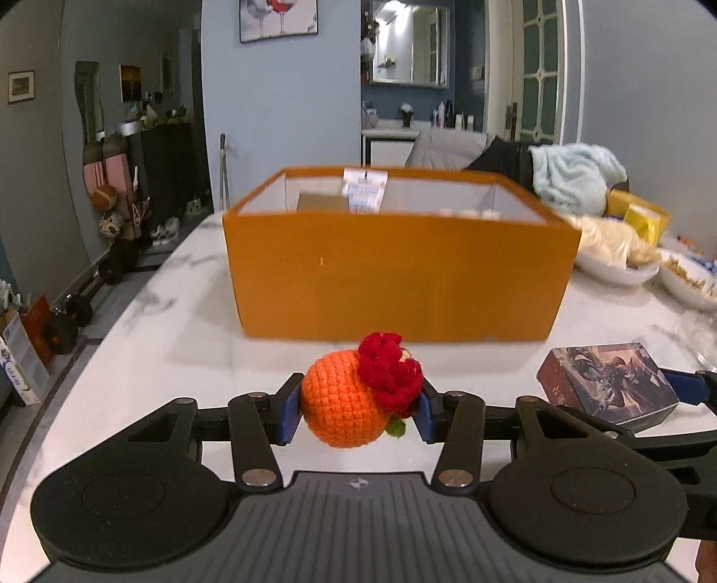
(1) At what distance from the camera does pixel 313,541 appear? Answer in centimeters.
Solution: Estimated at 4.4 centimeters.
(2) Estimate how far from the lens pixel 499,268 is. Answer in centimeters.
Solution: Approximately 23.8 centimeters.
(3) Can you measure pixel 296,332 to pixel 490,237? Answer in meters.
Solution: I'd say 0.171 meters.
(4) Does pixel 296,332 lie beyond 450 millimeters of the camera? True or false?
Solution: False.
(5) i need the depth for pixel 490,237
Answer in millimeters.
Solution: Around 224 millimeters.
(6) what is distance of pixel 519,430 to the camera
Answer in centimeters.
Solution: About 8.0 centimeters.
